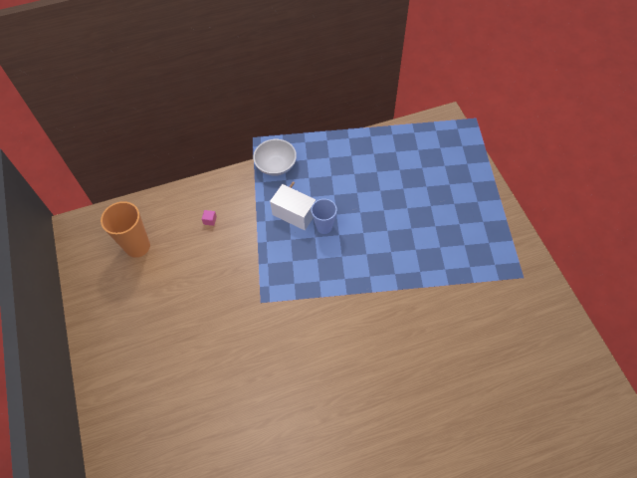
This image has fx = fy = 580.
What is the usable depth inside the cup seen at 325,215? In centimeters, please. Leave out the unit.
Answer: 6.3
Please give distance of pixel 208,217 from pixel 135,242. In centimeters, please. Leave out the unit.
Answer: 14.6
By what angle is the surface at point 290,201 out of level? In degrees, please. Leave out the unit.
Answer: 0
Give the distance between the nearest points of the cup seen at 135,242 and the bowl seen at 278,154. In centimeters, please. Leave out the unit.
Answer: 25.4
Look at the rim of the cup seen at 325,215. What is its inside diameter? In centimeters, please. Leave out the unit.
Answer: 4.4
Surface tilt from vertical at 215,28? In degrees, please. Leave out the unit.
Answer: 0
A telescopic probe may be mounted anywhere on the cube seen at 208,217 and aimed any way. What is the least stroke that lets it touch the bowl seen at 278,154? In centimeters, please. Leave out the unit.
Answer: 12.6
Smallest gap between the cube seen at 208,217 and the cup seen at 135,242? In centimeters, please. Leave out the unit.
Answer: 10.6
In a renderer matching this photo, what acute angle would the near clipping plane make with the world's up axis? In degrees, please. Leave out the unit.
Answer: 60
